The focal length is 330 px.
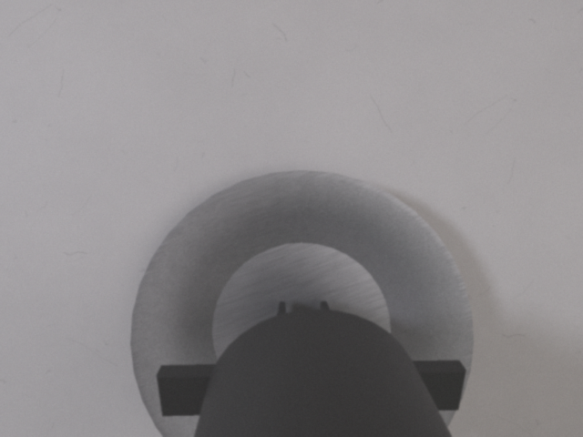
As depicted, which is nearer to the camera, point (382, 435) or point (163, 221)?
point (382, 435)

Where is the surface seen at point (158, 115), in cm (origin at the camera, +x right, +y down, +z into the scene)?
(-7.1, -5.5, 17.5)

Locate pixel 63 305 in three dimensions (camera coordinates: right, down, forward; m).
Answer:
(-0.125, 0.048, 0.180)

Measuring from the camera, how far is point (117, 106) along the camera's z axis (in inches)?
6.87

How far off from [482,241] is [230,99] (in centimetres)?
15.6

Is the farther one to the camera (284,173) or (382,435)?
(284,173)

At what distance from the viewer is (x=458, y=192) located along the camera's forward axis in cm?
17.8

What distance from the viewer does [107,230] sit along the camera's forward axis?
17.8 cm

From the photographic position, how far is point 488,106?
17.5 cm

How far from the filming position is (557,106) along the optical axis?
0.176 metres

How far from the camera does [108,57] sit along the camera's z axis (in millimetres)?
173

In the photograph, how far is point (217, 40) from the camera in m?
0.173

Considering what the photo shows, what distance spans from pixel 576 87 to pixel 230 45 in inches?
7.30

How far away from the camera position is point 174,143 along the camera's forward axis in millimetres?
176

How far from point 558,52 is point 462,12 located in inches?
2.20

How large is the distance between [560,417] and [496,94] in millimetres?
183

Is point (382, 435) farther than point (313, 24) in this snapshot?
No
